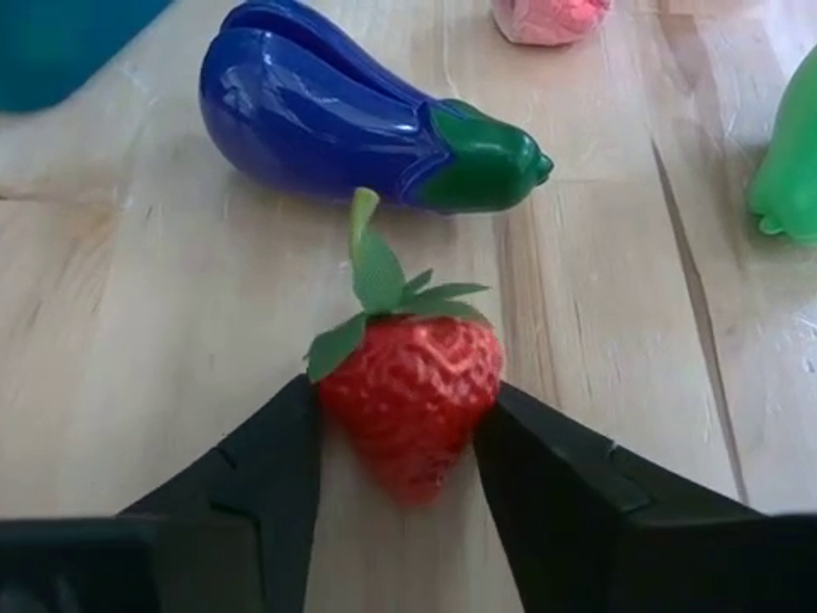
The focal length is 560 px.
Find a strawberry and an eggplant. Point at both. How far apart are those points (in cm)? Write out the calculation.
Strawberry: pixel (411, 390), depth ≈ 8.9 cm
Eggplant: pixel (359, 131), depth ≈ 10.9 cm
Gap in the image plane ≈ 4.9 cm
Depth gap = 10.9 - 8.9 = 2.0 cm
Total distance = sqrt(gap in the image plane^2 + depth gap^2) = sqrt(4.9^2 + 2.0^2) = 5.3 cm
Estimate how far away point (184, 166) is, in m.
0.135
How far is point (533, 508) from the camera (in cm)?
7.9
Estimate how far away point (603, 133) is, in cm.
14.4
